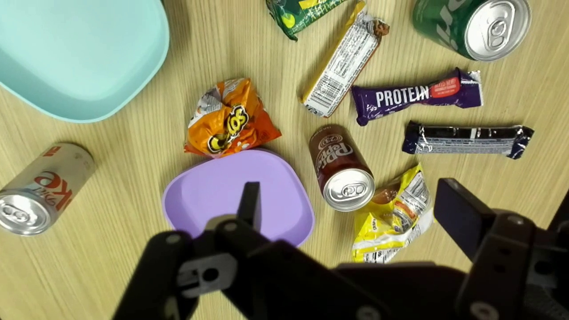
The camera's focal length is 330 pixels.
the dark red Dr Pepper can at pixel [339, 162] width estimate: 5.2 cm
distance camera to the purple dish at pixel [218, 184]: 44.5 cm
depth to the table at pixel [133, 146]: 41.2 cm
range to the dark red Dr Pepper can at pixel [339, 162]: 33.3 cm
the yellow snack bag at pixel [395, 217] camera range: 43.6 cm
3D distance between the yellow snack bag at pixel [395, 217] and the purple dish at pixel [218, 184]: 24.3 cm
